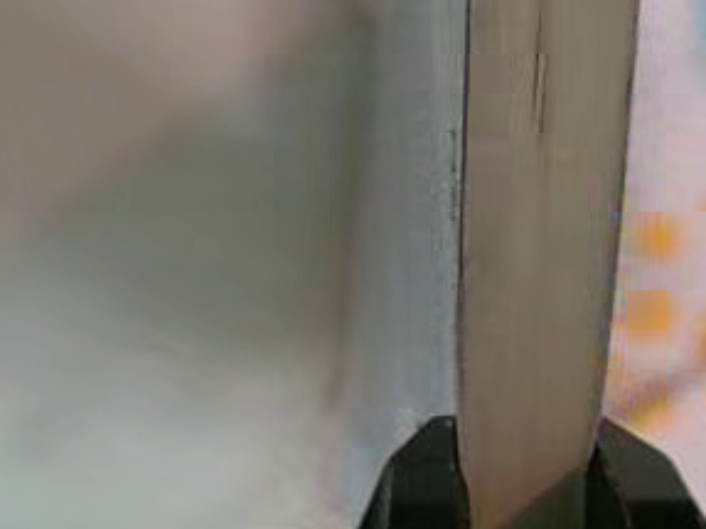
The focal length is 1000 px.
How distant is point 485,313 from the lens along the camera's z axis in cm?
8.9

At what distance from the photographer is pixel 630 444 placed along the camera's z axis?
90mm

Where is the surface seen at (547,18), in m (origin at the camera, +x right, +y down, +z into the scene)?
(0.017, -0.022, 0.087)

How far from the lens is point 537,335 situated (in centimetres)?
8.9

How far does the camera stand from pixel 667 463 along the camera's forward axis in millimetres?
87

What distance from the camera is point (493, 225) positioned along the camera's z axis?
8.9cm

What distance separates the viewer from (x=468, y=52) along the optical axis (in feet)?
0.289

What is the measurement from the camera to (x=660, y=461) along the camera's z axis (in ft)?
0.288

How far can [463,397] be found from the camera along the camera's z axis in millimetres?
90

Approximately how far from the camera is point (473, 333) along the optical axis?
0.089 meters

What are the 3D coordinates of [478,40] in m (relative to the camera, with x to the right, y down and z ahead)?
(0.011, -0.020, 0.088)
